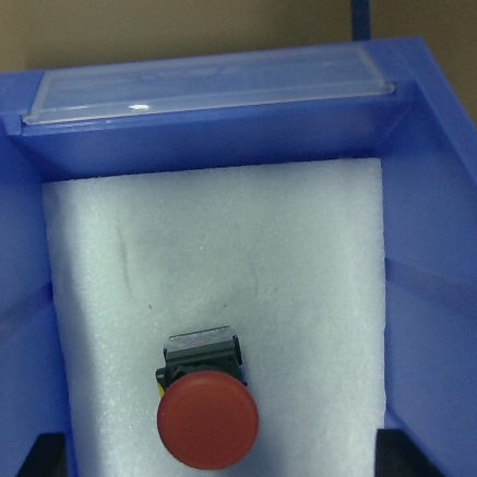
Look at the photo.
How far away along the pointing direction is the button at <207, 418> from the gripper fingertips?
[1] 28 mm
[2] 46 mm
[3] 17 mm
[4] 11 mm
1
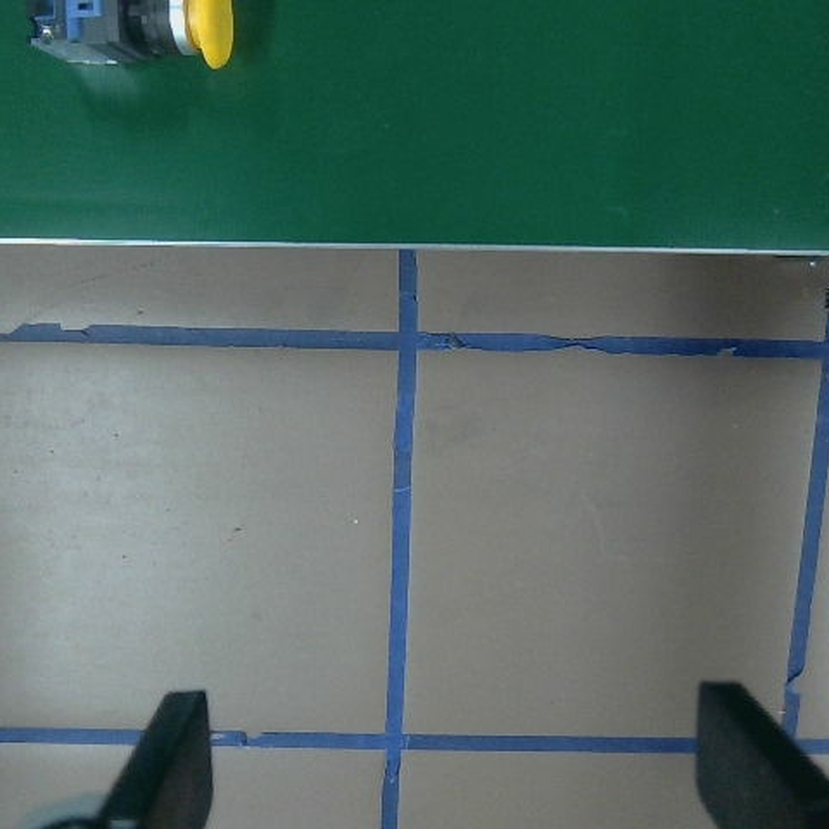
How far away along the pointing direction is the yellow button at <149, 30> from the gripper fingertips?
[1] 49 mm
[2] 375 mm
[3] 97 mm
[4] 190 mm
4
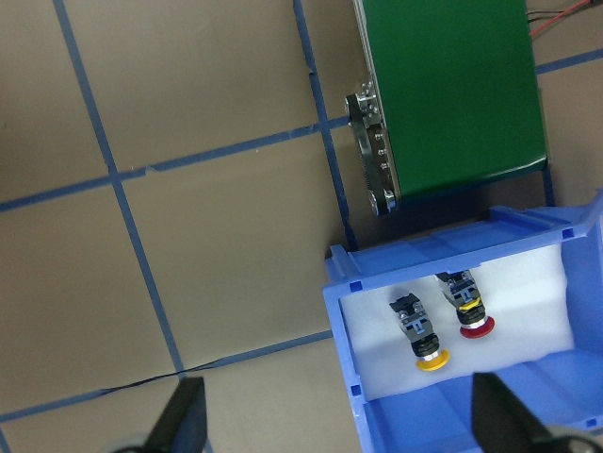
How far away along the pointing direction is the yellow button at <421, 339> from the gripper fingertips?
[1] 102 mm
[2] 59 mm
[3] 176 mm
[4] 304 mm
4
